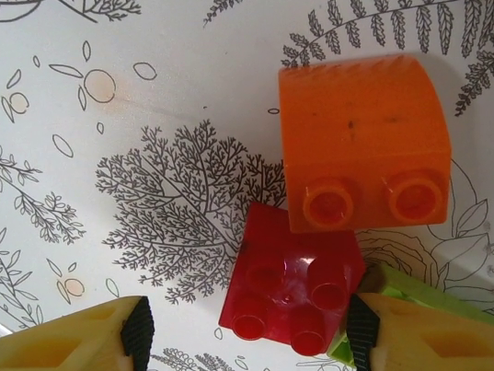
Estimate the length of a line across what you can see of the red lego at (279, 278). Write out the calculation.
Physical size: about 3.0 cm
Endpoints: (234, 266), (350, 297)
Size in pixels = sqrt((350 - 234)^2 + (297 - 266)^2) = 120 px
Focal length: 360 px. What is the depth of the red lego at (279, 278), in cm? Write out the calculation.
Depth = focal length * physical size / size in pixels = 360 * 3.0 / 120 = 9.0 cm
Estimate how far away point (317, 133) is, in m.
0.072
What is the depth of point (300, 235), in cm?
9.2
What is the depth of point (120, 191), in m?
0.109
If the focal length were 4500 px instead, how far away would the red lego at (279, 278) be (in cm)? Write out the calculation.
Depth = focal length * physical size / size in pixels = 4500 * 3.0 / 120 = 112.5 cm
